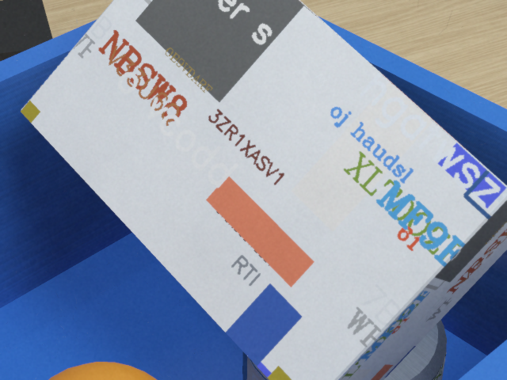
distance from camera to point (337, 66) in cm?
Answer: around 42.9 cm
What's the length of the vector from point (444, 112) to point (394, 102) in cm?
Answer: around 8.3 cm
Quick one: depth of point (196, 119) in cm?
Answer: around 44.6 cm
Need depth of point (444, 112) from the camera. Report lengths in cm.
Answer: around 49.7 cm
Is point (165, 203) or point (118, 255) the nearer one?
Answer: point (165, 203)
